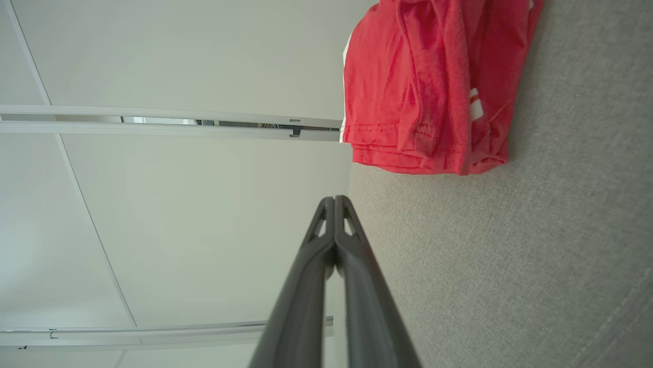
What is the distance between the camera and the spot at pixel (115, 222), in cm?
91.3cm
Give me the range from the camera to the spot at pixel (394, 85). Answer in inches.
7.5in
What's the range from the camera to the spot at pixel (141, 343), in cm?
119.6cm
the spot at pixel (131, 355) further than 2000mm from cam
no
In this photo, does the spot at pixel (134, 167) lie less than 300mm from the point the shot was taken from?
no
